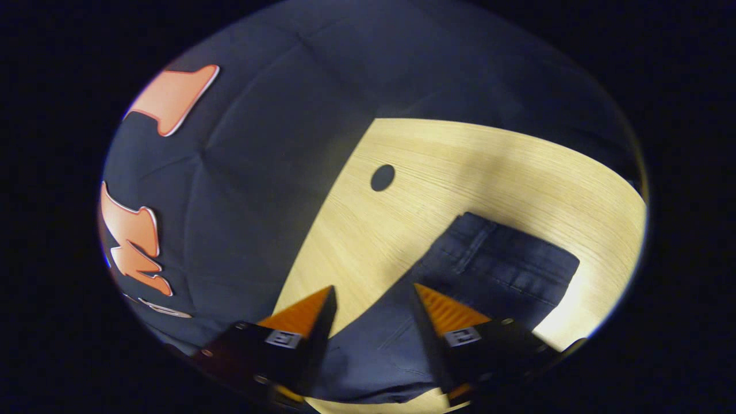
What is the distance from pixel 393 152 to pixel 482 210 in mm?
211

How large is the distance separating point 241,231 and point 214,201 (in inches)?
4.02

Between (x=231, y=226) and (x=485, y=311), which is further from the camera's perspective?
(x=231, y=226)

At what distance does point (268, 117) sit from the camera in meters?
0.271

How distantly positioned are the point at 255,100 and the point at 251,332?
1.266 ft

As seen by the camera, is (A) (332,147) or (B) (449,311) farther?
(A) (332,147)

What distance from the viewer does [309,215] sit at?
440 mm

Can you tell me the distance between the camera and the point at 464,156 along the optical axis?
22.3 cm

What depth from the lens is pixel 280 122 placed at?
293 millimetres

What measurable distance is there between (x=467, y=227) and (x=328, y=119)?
362mm

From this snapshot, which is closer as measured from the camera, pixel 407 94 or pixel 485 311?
pixel 485 311

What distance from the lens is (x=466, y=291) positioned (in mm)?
151

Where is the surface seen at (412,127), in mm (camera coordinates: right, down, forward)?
(84, -184, 317)

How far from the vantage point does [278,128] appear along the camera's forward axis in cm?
29.6

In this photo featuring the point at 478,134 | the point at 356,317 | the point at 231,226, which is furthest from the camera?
the point at 231,226

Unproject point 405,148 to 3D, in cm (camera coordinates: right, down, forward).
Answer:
(6.5, -13.1, 31.4)

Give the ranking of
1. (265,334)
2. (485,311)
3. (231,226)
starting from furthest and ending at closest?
1. (231,226)
2. (485,311)
3. (265,334)

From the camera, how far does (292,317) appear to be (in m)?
0.095

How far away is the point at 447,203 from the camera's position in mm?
225

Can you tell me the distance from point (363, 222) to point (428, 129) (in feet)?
0.745

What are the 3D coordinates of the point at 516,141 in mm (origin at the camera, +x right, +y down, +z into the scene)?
(193, -105, 167)

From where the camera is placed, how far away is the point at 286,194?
0.377 m

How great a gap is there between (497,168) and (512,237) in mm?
102
